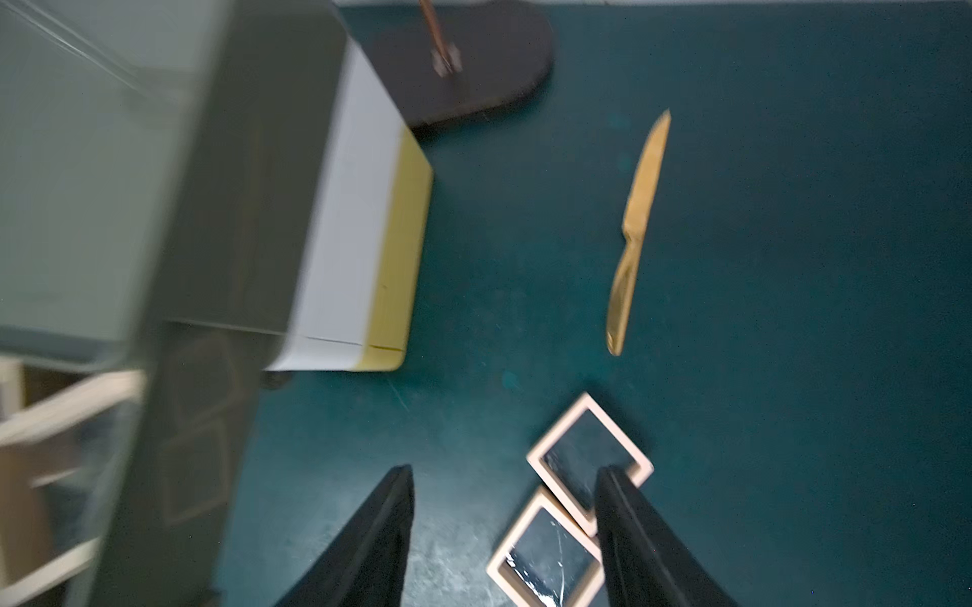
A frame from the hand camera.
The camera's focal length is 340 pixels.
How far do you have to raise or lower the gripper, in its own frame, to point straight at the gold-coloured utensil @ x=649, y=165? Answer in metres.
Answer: Up: 0.045 metres
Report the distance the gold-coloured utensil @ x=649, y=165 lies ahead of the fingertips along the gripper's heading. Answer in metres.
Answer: 0.301 metres
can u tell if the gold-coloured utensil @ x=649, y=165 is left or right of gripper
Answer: Right
